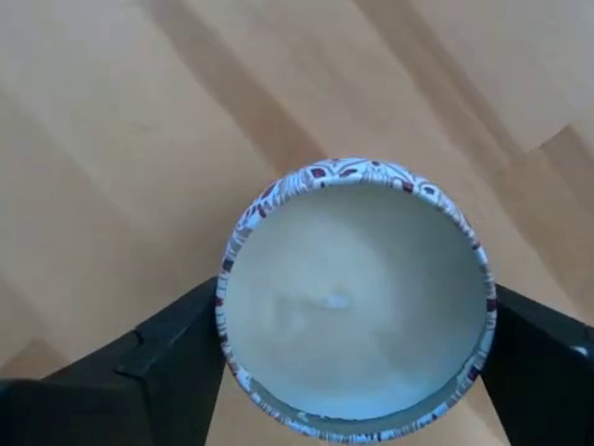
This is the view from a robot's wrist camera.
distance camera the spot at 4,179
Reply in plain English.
Around 12.3 cm.

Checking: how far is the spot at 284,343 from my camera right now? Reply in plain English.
Around 9.1 cm.

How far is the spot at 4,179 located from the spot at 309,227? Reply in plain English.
About 9.9 cm.

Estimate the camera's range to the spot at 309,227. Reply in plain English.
Roughly 8.6 cm.

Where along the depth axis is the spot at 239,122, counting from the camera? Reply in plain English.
I'd estimate 11.2 cm.

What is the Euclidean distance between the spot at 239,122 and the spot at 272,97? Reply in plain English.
Best guess: 1.2 cm.

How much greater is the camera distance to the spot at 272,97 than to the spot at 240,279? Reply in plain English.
Something like 2.4 cm.

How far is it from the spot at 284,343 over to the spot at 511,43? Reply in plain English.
The distance is about 9.5 cm.

